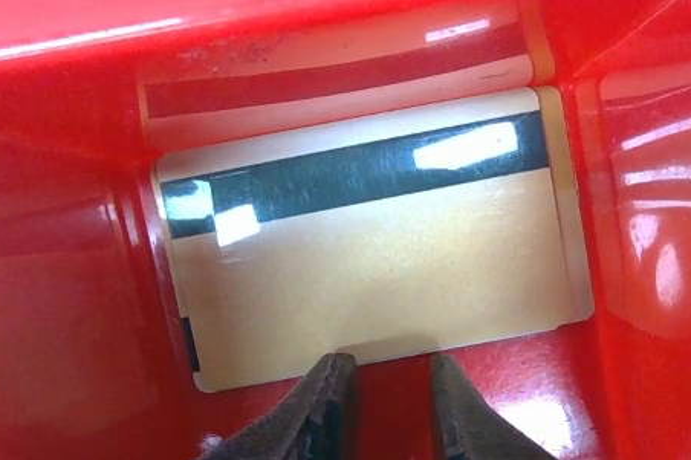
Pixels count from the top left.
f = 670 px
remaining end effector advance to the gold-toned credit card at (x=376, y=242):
2.3 centimeters
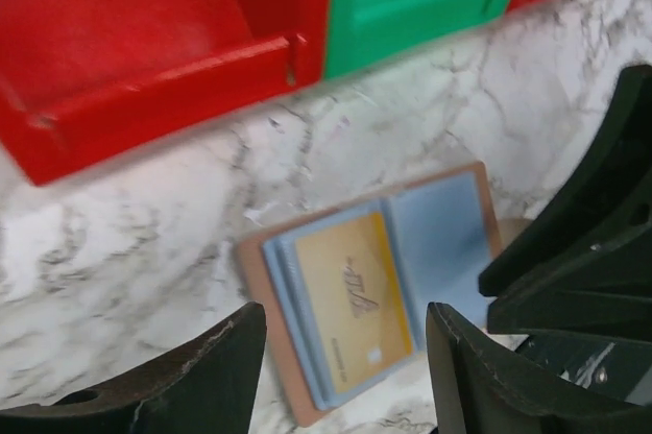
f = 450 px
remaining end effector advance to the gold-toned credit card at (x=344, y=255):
6.9 centimeters
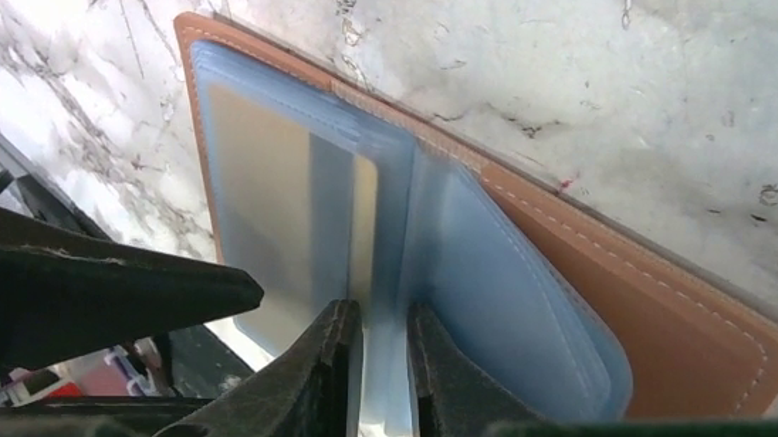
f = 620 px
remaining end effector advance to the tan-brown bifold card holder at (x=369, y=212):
1.2 centimeters
